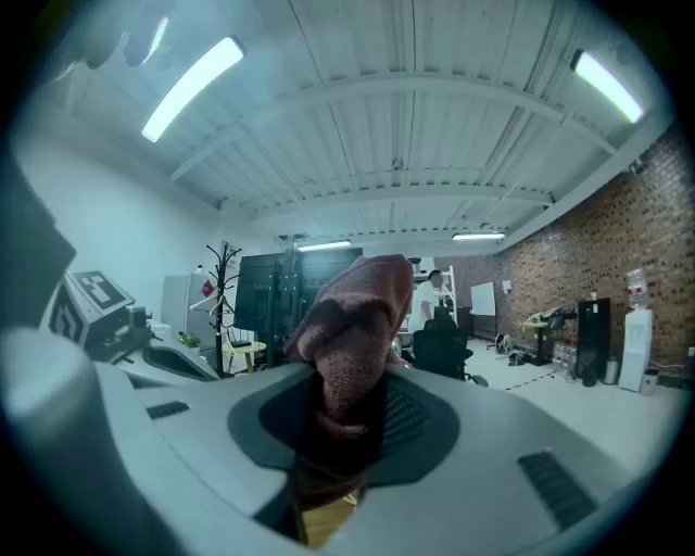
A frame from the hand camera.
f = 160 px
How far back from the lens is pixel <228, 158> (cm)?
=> 148.9 centimetres
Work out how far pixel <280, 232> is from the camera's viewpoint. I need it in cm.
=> 330.9 centimetres
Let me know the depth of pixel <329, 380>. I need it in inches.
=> 2.9 inches
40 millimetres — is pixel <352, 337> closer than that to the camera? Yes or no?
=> No
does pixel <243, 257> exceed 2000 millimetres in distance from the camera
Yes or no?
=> No
